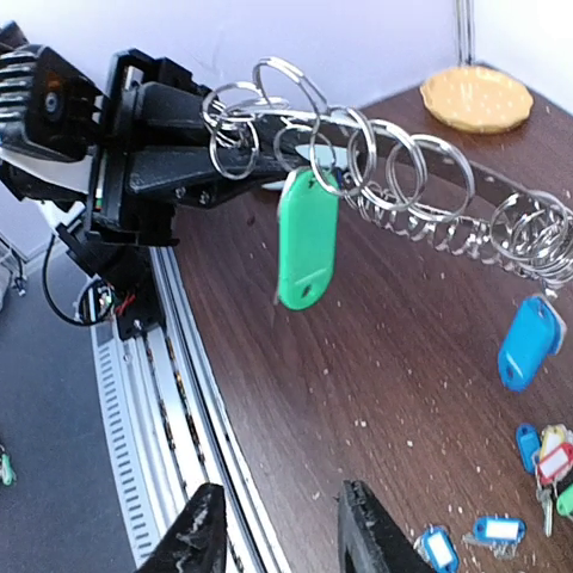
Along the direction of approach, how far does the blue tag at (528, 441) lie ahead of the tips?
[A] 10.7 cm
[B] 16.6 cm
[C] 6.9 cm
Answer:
[B] 16.6 cm
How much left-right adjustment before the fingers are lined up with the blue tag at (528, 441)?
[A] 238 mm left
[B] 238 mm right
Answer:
[B] 238 mm right
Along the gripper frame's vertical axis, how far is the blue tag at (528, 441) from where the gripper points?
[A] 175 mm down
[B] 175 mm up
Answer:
[A] 175 mm down
